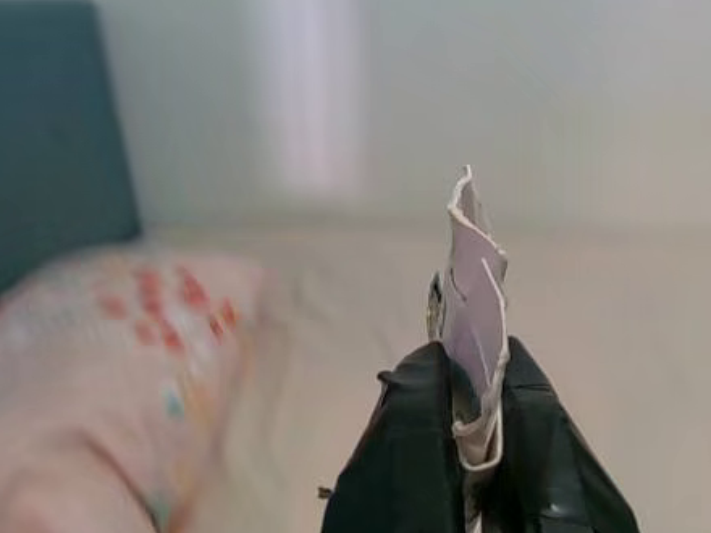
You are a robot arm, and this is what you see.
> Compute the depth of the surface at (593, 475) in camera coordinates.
It's 0.068 m away.
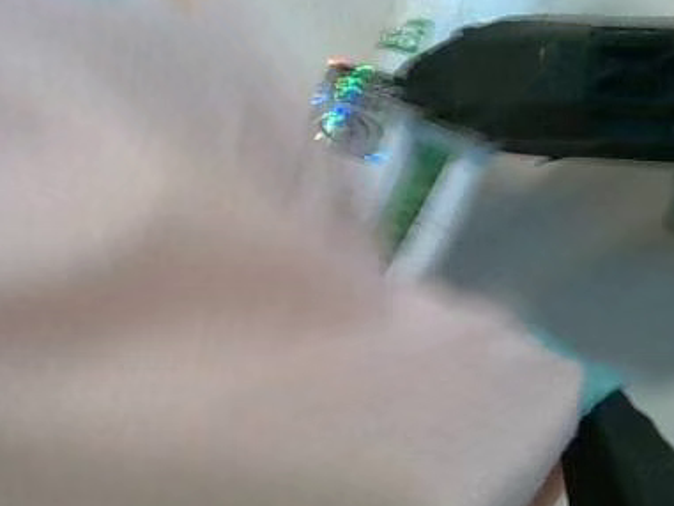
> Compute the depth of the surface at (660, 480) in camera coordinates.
It's 0.071 m away.
